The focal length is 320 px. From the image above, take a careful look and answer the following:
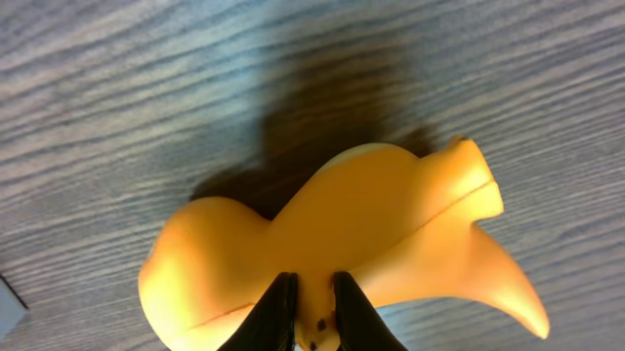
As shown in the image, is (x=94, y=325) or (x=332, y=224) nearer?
(x=332, y=224)

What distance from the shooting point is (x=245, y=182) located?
15.1 centimetres

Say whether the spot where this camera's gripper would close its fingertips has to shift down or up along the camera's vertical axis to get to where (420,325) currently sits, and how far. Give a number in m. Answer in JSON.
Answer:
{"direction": "down", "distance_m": 0.059}

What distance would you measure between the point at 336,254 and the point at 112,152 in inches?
4.50

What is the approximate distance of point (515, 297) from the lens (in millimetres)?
108

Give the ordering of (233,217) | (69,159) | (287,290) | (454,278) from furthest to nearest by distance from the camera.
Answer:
(69,159), (233,217), (454,278), (287,290)

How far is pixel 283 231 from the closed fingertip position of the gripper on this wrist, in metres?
0.025

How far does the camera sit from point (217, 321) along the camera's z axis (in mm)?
106

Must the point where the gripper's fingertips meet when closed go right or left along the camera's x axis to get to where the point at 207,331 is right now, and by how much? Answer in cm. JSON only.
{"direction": "left", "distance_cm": 3.5}

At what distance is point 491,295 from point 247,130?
0.113 metres

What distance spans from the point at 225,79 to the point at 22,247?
0.150m

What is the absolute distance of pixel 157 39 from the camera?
0.123 meters

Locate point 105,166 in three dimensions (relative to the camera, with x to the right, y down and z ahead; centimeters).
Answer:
(-9.6, -0.4, 14.8)

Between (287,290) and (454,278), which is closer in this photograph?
(287,290)

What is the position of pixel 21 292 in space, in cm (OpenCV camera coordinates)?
(-17.0, 7.0, 18.6)

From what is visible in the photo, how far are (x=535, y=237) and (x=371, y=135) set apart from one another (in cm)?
10.7

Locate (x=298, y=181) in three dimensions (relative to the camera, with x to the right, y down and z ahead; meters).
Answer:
(-0.005, 0.004, 0.151)

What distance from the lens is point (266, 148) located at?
14.3cm

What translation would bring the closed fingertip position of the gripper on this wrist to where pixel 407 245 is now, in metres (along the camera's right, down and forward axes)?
(0.030, -0.013, 0.002)

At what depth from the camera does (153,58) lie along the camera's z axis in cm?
12.6

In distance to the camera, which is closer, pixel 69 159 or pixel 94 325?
pixel 69 159

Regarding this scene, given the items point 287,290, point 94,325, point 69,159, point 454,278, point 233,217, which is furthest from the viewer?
point 94,325

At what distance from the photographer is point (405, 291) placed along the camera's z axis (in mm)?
101

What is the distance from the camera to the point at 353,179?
10.7 cm

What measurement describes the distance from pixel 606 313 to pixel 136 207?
275 millimetres

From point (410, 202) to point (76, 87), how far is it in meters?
0.140

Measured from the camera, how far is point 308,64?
0.127 m
